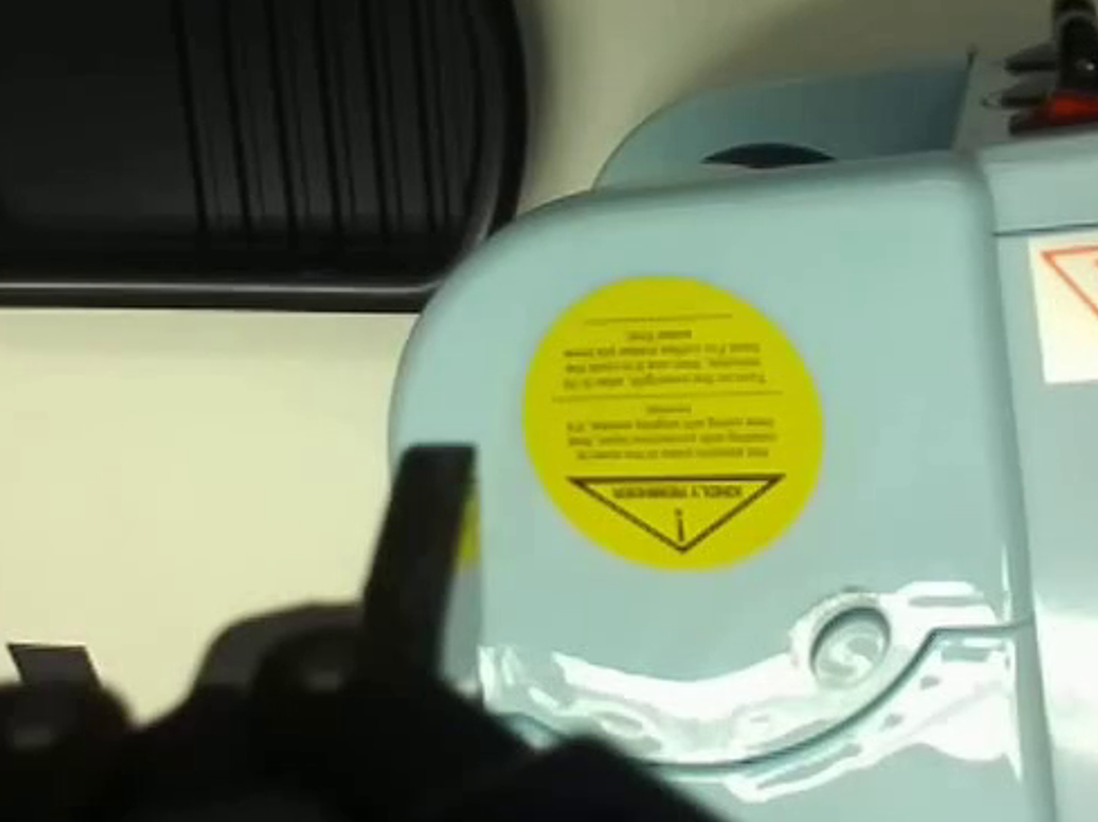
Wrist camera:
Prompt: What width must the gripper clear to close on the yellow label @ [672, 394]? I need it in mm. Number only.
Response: 64

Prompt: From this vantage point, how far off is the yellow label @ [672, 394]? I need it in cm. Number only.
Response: 34.7

